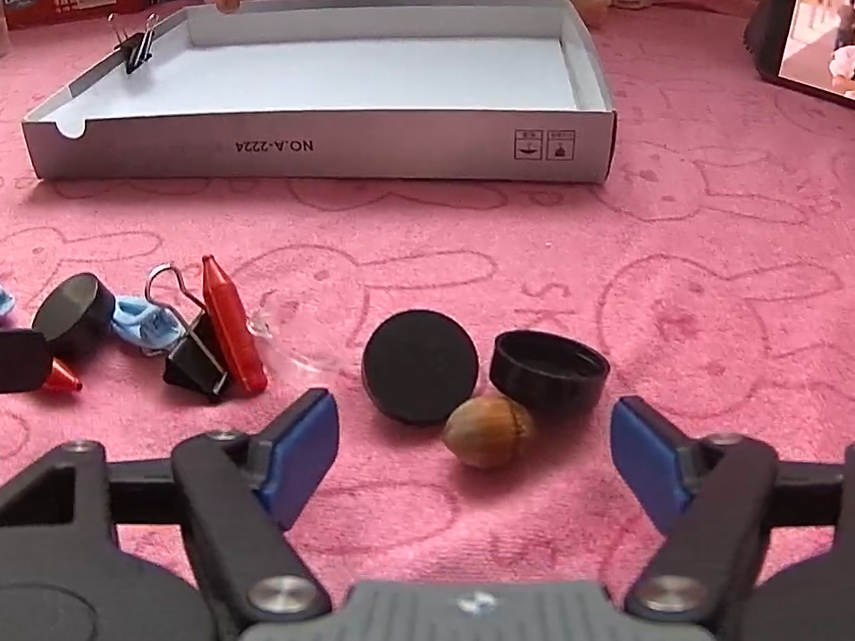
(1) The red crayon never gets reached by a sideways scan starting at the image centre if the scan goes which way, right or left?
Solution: right
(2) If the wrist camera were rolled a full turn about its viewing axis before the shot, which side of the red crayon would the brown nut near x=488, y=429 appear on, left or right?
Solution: right
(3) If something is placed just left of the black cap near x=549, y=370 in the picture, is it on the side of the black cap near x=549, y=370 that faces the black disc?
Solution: yes
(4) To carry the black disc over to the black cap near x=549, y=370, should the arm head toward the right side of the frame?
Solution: yes
